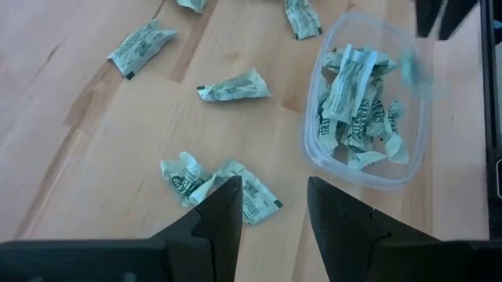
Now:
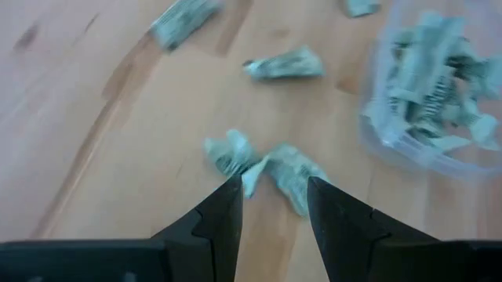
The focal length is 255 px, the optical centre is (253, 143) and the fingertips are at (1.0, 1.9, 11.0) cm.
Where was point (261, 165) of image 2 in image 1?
[210, 182]
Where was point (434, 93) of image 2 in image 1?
[358, 114]
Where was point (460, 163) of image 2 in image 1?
[373, 177]
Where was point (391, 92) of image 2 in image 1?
[322, 114]
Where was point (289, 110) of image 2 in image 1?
[237, 130]
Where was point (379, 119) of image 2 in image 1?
[311, 139]
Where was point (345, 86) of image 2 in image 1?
[290, 104]
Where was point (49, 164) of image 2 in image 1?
[16, 191]
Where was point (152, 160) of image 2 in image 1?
[113, 181]
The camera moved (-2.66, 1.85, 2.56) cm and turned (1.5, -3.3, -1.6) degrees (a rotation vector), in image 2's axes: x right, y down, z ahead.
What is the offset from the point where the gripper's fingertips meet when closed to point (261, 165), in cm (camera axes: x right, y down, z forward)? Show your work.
Match in image 1: (210, 182)
Lens distortion: small
Without the rotation = (210, 182) rotated by (-1.5, 3.3, 1.6) degrees = (224, 188)
Parallax in x = 224 − 261 = -37 px
Pixels from centre = 224 − 253 = -29 px
Depth = (focal length × move right − pixels from centre × move ahead) ÷ parallax = (255 × (-2.66) − (-29) × 2.56) ÷ (-37) = (-678.3 − (-74.24)) ÷ (-37) = -604.06 ÷ (-37) = 16.3 cm
Right of the camera = (x − centre x) × depth ÷ focal length = (261 − 253) × 16.3 ÷ 255 = 0.5 cm
Down from the camera = (y − centre y) × depth ÷ focal length = (165 − 143) × 16.3 ÷ 255 = 1.4 cm
Offset = (right, down, depth) − fingertips = (0.5, 1.4, 16.3) − (1.0, 1.9, 11.0) = (-0.5, -0.5, 5.3) cm
Is that point where the fingertips would close? no
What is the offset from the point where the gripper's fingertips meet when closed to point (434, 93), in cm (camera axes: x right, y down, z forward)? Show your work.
Match in image 1: (358, 114)
Lens distortion: small
Without the rotation = (358, 114) rotated by (-1.5, 3.3, 1.6) degrees = (376, 123)
Parallax in x = 376 − 434 = -58 px
Pixels from centre = 376 − 253 = 123 px
Depth = (focal length × move right − pixels from centre × move ahead) ÷ parallax = (255 × (-2.66) − 123 × 2.56) ÷ (-58) = (-678.3 − 314.88) ÷ (-58) = -993.18 ÷ (-58) = 17.1 cm
Right of the camera ≈ 12.3 cm
Down from the camera ≈ -3.4 cm
Offset = (right, down, depth) − fingertips = (12.3, -3.4, 17.1) − (1.0, 1.9, 11.0) = (11.3, -5.3, 6.1) cm
Is that point where the fingertips would close? no
